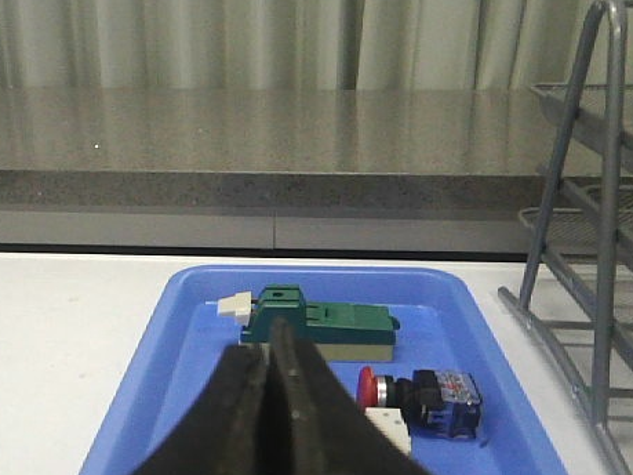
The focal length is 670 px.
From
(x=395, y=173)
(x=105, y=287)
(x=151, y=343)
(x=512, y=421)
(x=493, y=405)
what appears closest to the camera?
(x=512, y=421)

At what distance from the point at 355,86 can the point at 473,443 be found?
87.1 cm

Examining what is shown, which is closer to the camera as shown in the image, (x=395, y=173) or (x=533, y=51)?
(x=395, y=173)

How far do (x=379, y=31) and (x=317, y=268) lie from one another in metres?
0.669

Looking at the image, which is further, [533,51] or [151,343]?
[533,51]

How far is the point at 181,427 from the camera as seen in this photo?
0.285 feet

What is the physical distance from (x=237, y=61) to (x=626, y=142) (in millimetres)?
882

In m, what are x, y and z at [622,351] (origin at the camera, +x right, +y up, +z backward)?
(0.185, -0.069, -0.428)

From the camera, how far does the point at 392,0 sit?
1.155 m

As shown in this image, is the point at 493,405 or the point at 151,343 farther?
the point at 151,343

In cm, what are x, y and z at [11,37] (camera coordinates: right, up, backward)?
(-55.1, 36.1, -119.1)

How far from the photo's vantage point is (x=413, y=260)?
74.2cm

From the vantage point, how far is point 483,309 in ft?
2.070

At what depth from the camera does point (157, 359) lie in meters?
0.484

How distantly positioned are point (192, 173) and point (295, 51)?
0.579 metres

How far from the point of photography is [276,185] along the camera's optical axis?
0.708m

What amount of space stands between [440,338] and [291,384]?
1.593ft

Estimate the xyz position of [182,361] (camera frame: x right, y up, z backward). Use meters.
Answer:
(-0.104, -0.096, -0.519)

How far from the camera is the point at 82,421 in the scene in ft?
1.477

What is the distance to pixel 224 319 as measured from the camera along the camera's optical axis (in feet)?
1.920

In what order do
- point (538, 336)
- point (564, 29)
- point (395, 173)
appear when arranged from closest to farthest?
1. point (538, 336)
2. point (395, 173)
3. point (564, 29)

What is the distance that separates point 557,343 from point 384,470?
48.2 centimetres

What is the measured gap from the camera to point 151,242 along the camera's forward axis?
28.96 inches
